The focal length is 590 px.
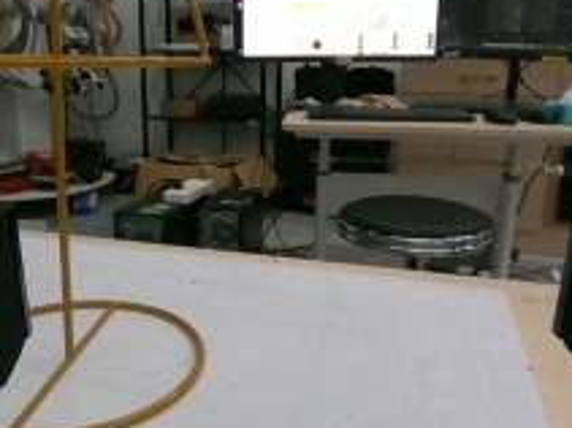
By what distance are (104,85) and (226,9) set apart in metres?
0.852

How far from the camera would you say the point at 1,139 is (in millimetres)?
2908

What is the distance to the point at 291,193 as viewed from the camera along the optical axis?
304.1 centimetres

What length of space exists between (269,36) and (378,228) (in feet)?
2.852

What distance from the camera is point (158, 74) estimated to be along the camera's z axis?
341.2 centimetres

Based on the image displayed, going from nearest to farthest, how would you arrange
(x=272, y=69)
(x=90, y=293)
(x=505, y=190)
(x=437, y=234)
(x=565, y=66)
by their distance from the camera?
1. (x=90, y=293)
2. (x=437, y=234)
3. (x=505, y=190)
4. (x=565, y=66)
5. (x=272, y=69)

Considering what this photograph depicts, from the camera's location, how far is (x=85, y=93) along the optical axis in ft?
10.353

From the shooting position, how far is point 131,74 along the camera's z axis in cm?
336.2

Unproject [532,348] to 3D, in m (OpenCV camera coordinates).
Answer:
(0.154, 0.084, 0.390)

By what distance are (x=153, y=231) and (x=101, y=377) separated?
137.7 centimetres

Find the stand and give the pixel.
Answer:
(60, 209)

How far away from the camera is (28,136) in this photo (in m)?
2.932

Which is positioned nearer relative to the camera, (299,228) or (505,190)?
(505,190)

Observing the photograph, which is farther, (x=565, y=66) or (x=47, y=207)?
(x=47, y=207)

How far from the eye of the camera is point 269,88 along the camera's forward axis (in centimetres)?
331.5

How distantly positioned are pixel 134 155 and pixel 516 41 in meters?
2.347

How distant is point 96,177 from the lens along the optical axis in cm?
312.1

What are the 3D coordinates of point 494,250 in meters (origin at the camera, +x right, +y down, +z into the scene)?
(0.603, 0.105, 1.789)
